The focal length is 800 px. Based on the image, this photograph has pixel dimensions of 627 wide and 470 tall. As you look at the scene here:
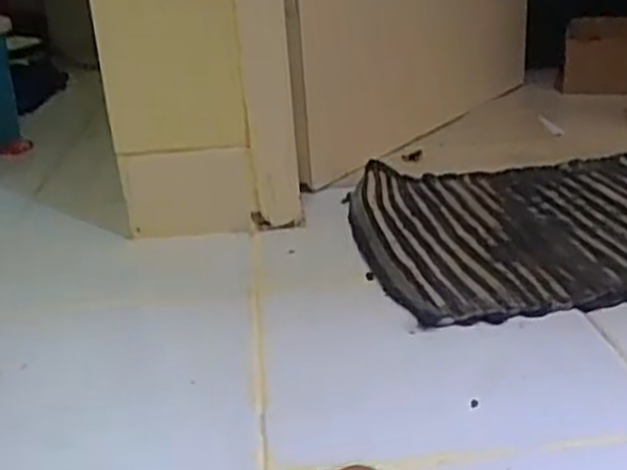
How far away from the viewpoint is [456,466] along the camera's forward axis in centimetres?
53.3

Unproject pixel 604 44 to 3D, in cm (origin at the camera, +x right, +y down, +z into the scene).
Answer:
(53.3, -34.6, 147.9)

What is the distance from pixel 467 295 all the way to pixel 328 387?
0.647 ft

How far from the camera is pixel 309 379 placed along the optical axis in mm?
635

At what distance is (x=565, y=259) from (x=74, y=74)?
58.33 inches

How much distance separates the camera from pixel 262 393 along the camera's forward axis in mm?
612

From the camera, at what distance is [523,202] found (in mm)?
983

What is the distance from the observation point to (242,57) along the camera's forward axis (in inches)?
40.40

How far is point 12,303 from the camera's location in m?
0.889

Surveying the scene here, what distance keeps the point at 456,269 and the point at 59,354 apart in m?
0.393

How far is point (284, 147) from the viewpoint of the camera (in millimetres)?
1237

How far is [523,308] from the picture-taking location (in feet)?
2.389

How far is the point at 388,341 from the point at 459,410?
0.365 feet

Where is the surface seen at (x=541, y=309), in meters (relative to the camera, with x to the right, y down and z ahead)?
(0.209, 0.069, 0.725)

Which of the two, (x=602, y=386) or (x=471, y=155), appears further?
(x=471, y=155)

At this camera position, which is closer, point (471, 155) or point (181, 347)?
point (181, 347)

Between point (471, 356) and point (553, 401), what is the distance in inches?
3.43

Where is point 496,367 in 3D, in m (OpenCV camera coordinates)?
(0.149, 0.108, 0.641)

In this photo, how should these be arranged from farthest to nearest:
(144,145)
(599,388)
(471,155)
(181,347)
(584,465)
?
(471,155), (144,145), (181,347), (599,388), (584,465)

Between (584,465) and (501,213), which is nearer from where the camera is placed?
(584,465)

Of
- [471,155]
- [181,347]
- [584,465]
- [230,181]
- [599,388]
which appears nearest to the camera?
[584,465]

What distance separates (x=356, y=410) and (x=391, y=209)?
431 mm

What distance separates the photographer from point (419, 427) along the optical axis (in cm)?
57.2
